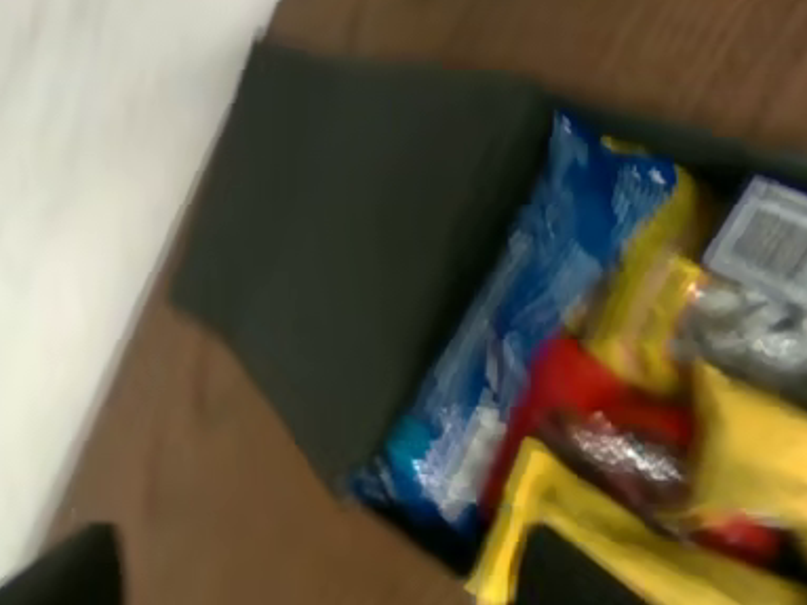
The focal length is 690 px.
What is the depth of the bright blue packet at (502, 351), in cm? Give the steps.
Real span ~ 17.5 cm
Endpoints: (409, 521), (613, 152)
Span in the image = sqrt((613 - 409)**2 + (521 - 152)**2) = 422 px
Depth = focal length * real span / span in the image = 690 * 17.5 / 422 = 28.6 cm
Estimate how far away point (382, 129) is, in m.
0.380
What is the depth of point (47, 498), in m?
0.599
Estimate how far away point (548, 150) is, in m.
0.278
